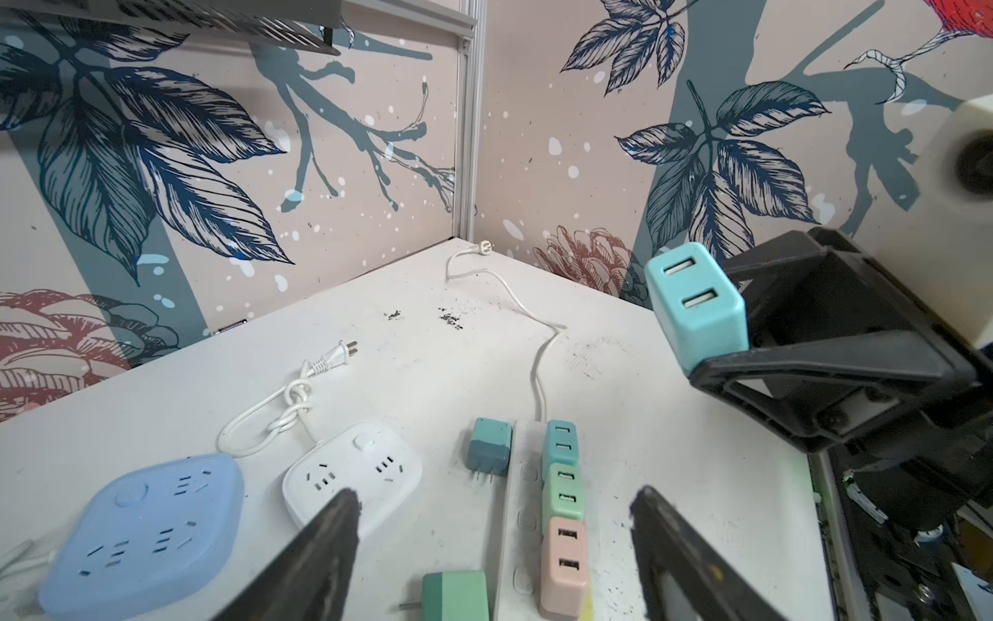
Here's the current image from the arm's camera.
**Question:** In a mirrored, selfie-style preview of this shot, which way from the white power strip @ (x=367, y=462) is the pink charger: right or left?
**Answer:** left

**Question:** Suppose a hand presses on the camera-view left side of the white power strip and shoves it sideways; will the white power strip go toward the gripper or away from the gripper?
**Answer:** toward the gripper

**Question:** If this photo were flipped horizontally, would the pink charger appear on the left or right side of the gripper?
**Answer:** left

